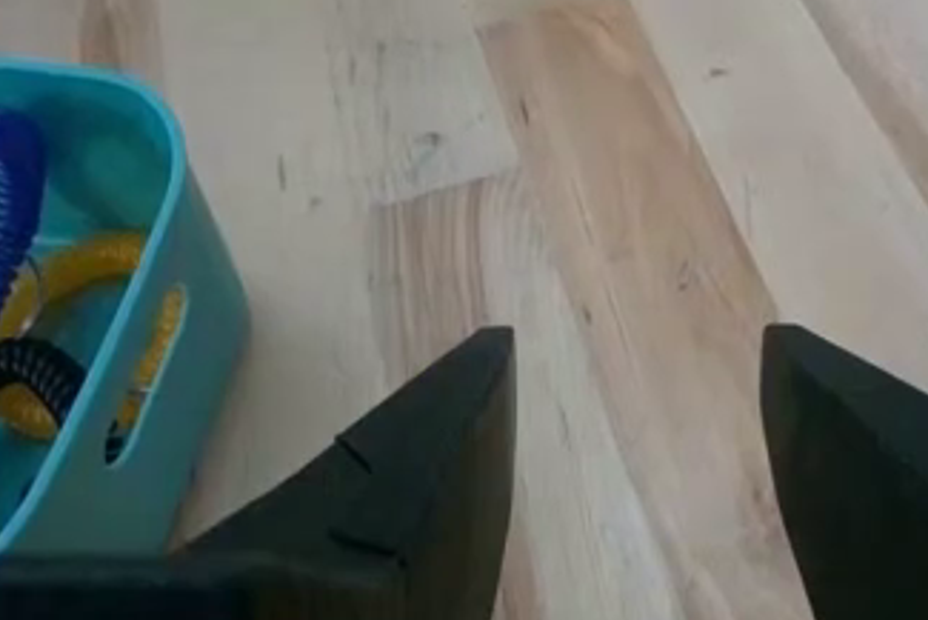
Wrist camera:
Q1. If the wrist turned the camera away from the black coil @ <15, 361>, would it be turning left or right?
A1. Right.

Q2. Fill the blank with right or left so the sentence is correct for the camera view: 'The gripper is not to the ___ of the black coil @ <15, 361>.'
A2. Left.

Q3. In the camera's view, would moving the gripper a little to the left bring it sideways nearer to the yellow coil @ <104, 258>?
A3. Yes.

